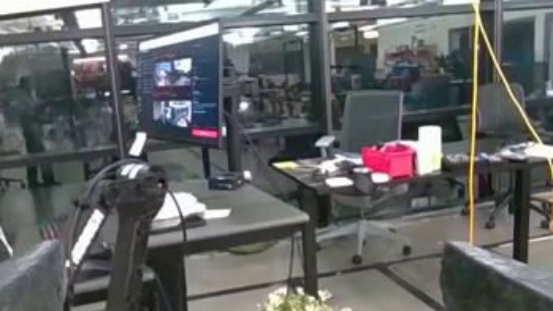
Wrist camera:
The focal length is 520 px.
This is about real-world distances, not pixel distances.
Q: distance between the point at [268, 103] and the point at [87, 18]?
About 141cm.
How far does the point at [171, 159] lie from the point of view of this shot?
About 365cm.
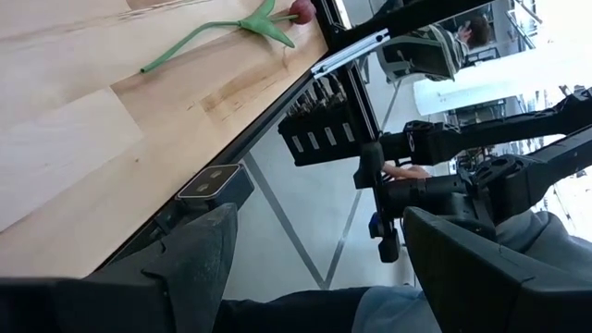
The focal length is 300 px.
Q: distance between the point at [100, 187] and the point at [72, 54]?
About 9cm.
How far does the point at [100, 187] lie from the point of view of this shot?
About 20cm.
